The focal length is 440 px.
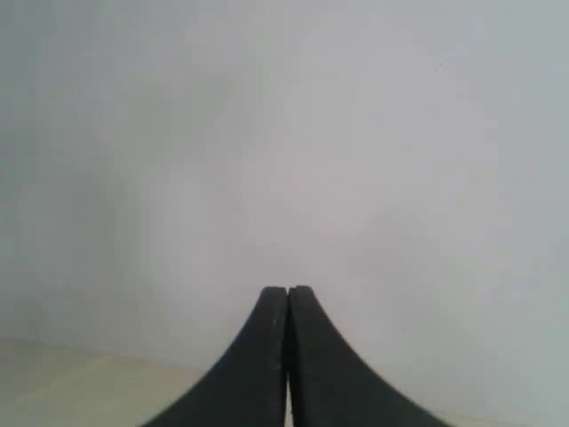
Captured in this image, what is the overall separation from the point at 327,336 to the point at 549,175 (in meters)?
0.57

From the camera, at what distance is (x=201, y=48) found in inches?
27.78

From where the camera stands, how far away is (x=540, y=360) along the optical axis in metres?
0.60

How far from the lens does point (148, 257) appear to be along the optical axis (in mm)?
857

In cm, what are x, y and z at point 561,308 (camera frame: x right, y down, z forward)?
(36.1, 14.7, 57.4)

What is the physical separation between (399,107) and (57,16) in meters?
0.62

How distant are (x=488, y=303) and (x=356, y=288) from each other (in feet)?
0.62

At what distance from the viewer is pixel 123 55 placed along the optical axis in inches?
29.90

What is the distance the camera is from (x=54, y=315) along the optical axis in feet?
3.26

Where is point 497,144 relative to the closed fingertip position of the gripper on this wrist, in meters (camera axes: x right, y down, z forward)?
(0.275, -0.099, 0.450)

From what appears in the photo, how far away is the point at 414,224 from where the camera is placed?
25.17 inches

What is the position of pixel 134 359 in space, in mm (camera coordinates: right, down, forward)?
(-322, 358, 960)

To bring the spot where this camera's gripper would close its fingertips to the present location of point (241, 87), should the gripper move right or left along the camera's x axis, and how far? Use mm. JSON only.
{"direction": "left", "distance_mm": 68}

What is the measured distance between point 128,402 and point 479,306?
0.62m

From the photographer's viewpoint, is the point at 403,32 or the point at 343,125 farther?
the point at 343,125

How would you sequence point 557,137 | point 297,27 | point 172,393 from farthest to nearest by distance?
point 172,393 > point 297,27 > point 557,137

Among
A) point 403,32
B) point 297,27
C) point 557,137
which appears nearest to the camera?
point 557,137

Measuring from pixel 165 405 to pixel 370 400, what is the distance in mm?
809

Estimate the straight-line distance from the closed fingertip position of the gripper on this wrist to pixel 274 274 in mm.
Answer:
652

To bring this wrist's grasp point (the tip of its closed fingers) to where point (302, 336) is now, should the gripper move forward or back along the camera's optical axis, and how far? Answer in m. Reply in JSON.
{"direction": "back", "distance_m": 0.031}

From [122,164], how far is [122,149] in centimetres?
2.7

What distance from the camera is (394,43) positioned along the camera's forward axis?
0.59 m

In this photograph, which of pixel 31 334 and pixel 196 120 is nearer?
pixel 196 120

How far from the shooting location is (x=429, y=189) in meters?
0.62

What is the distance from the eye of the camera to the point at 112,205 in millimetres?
850

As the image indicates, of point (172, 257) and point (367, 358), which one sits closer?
point (367, 358)

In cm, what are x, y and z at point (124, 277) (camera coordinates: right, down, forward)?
(-32.1, 16.8, 89.5)
